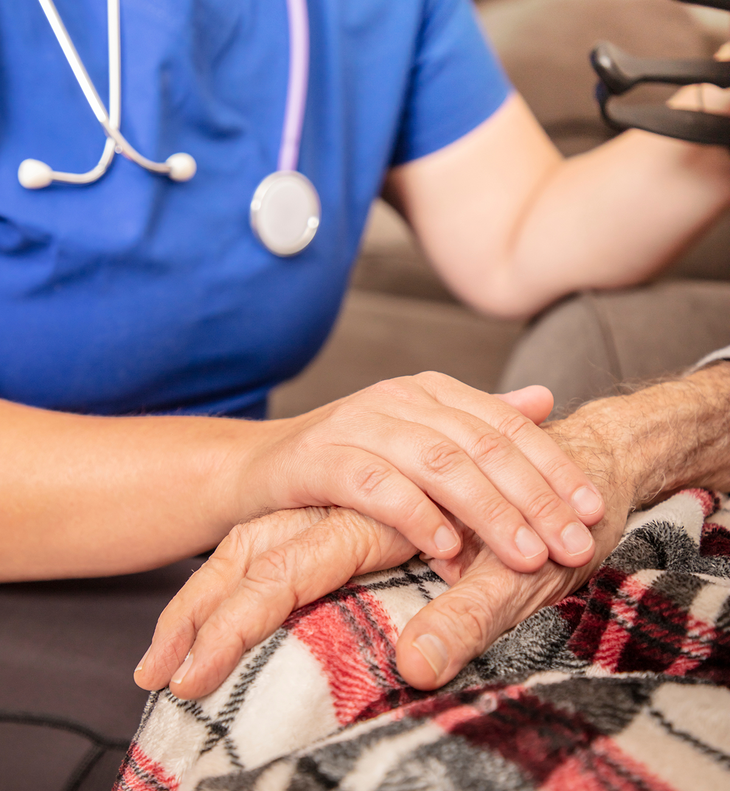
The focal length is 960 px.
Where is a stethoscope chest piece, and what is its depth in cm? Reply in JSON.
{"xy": [285, 212], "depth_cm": 50.0}
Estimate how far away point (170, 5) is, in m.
0.460
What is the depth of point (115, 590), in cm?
41.6
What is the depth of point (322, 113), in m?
0.546
